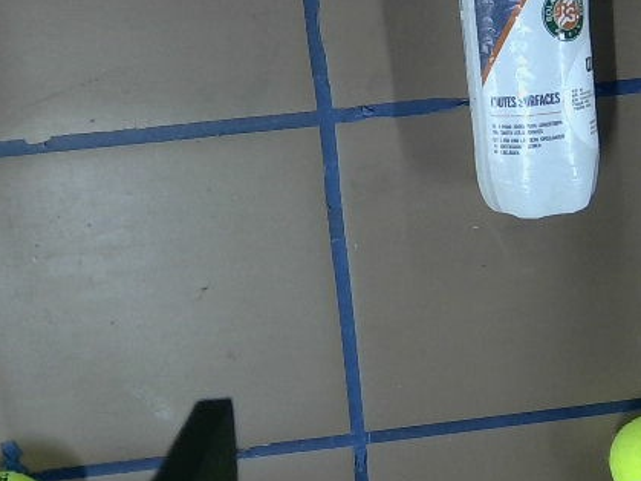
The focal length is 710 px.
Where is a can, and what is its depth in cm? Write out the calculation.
Location: (527, 17)
Opposite edges: (462, 28), (587, 18)
Size in pixels = sqrt((587 - 462)**2 + (28 - 18)**2) = 125 px
Real size ~ 7.0 cm
Distance from the camera = focal length * real size / size in pixels = 710 * 7.0 / 125 = 39.8 cm
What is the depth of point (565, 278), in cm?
50.0
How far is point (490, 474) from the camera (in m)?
0.533
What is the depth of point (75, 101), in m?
0.446
